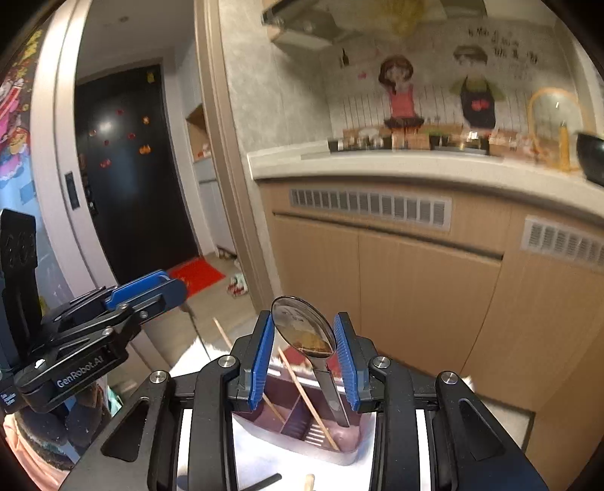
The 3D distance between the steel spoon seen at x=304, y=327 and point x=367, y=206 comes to 59.6 cm.
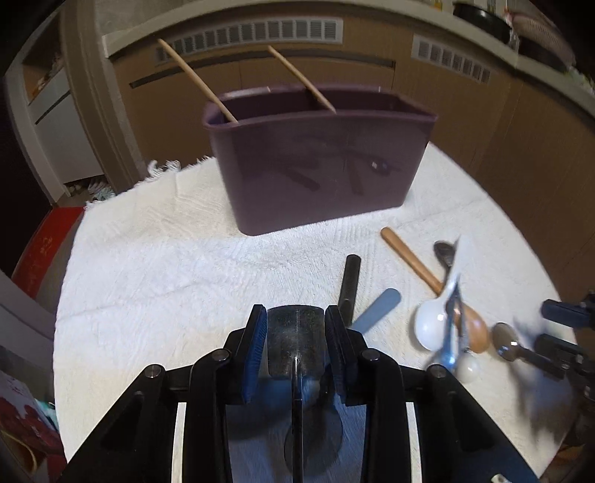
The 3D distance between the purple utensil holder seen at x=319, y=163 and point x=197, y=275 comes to 13.1 cm.
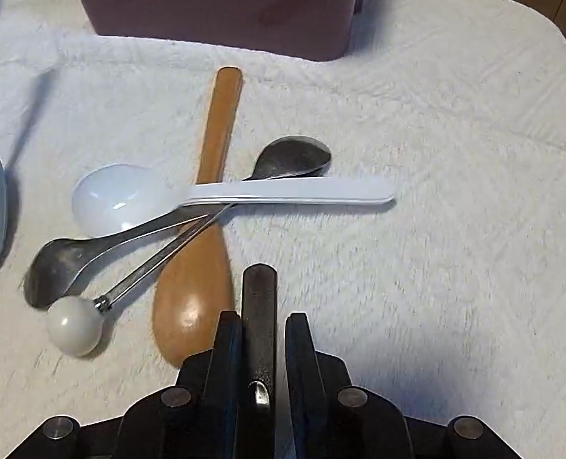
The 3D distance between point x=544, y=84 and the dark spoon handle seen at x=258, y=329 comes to 22.9 cm.
